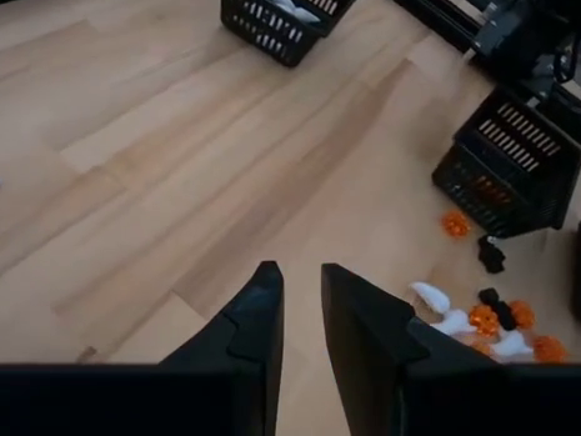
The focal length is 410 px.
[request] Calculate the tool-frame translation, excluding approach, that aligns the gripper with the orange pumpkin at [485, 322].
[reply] right 5.9 inches, down 4.9 inches
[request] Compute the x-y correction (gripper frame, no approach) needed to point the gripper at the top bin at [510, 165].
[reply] right 9.9 inches, down 1.8 inches
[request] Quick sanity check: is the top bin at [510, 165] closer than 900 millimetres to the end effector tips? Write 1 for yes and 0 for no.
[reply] 1
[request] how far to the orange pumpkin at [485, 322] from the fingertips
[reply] about 10.0 inches
